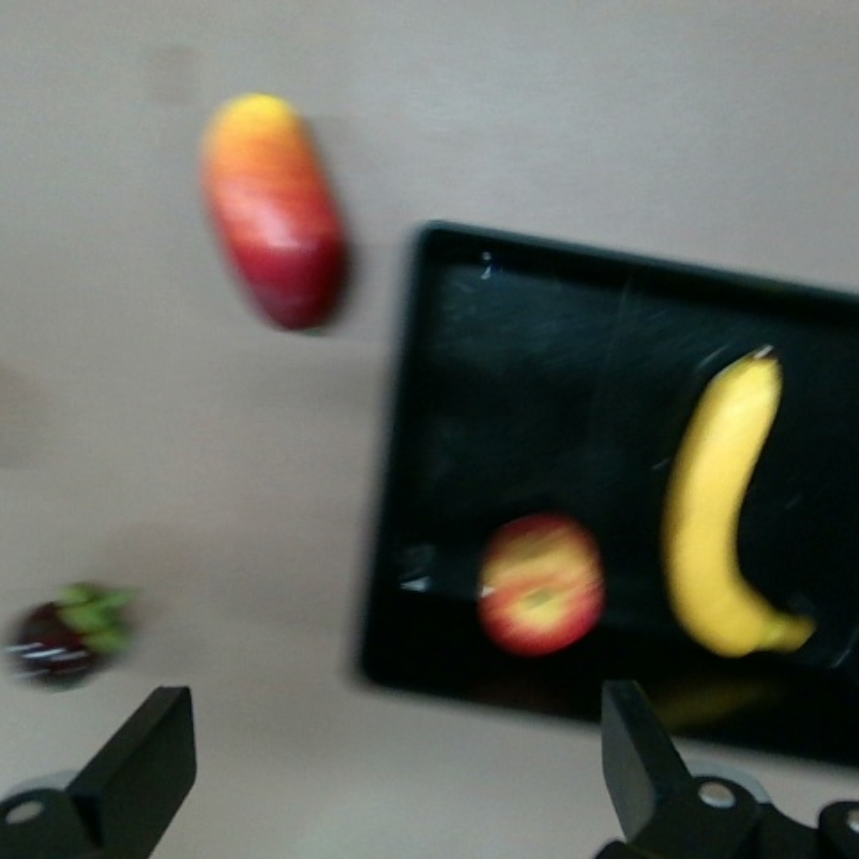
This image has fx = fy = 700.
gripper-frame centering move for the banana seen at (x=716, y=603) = 7 inches to the right; 2 inches down
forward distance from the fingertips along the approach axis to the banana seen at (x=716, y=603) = 9 inches
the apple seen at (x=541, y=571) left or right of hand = right
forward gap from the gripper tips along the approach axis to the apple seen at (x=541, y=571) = 9 inches
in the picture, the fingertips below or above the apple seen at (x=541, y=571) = below
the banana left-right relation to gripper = right
